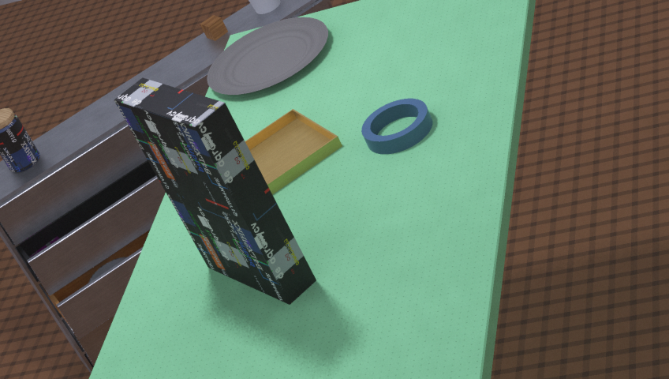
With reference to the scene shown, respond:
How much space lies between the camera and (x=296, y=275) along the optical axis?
1985 mm

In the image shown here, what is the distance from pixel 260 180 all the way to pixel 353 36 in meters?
0.670

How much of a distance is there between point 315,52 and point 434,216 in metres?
0.570

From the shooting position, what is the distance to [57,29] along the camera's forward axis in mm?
5327

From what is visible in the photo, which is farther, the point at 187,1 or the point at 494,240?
the point at 187,1

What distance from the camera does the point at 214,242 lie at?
2.049 meters

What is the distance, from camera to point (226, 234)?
6.546 feet

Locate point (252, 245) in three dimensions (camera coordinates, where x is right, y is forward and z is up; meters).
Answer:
(-0.106, 1.948, -0.073)

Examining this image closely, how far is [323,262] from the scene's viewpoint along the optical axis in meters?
2.037

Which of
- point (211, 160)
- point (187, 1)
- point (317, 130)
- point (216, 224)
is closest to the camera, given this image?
point (211, 160)

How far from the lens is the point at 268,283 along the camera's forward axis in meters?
1.994

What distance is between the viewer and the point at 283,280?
1.973 metres

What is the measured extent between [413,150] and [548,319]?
1029 millimetres

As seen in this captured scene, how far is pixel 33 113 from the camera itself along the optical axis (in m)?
4.849

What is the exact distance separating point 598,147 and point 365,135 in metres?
1.415

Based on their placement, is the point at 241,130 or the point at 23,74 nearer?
the point at 241,130

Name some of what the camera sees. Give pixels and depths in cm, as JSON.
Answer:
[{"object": "plate", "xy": [267, 55], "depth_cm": 258.2}]

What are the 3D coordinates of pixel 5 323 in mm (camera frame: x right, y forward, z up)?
(-856, 3898, -347)
